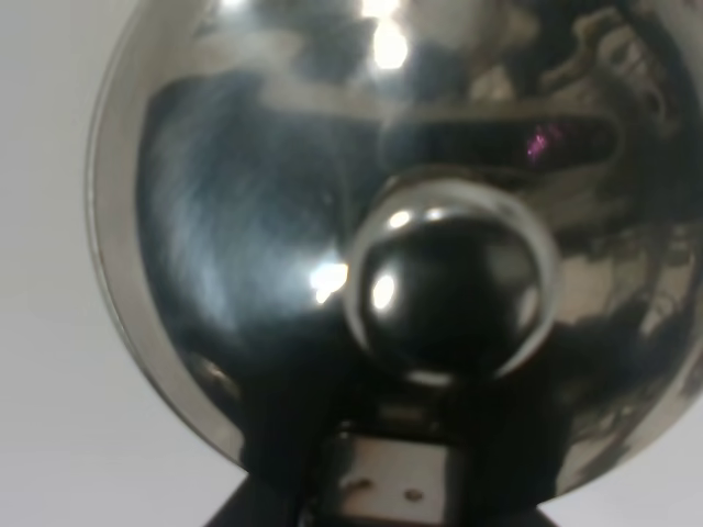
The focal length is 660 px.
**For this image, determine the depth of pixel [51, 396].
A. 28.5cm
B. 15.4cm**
A. 28.5cm

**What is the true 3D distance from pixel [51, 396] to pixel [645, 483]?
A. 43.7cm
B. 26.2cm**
B. 26.2cm

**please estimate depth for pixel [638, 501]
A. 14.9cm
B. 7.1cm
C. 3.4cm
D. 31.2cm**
D. 31.2cm

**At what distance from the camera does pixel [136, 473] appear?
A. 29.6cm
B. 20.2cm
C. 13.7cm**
A. 29.6cm

